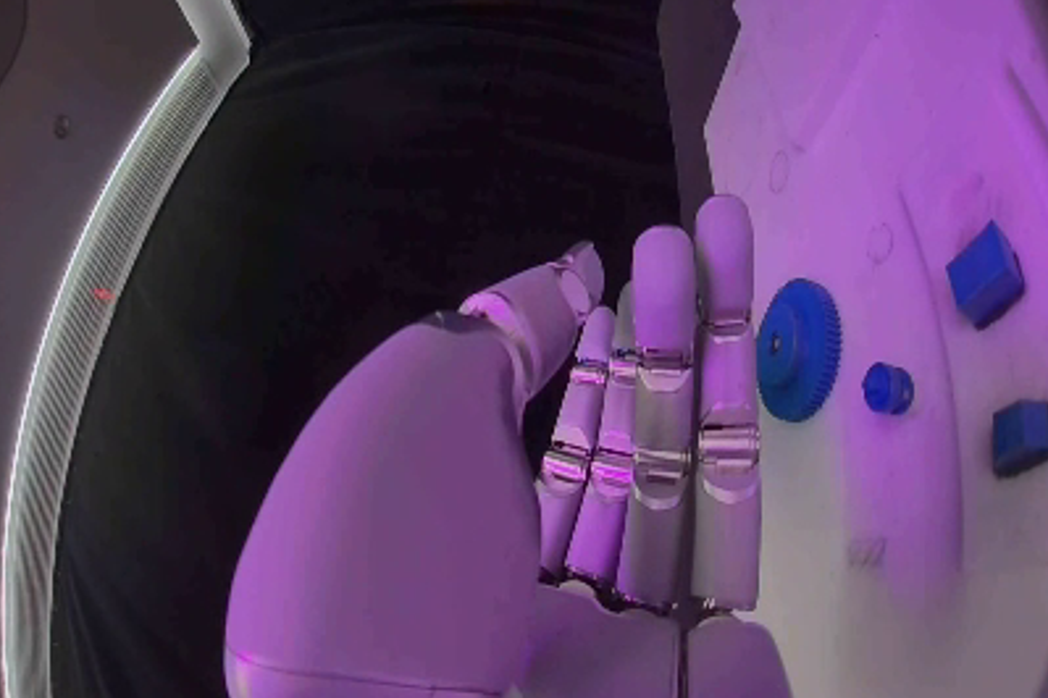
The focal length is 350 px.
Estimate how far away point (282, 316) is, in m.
0.746
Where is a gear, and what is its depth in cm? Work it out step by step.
Pixel: (797, 347)
Opposite edges: (798, 279), (798, 421)
Span in the image = 421 - 279 = 142 px
Actual span ≈ 5.6 cm
Distance = focal length * actual span / span in the image = 350 * 5.6 / 142 = 13.8 cm
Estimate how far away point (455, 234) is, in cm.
75.2
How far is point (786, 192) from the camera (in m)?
0.154
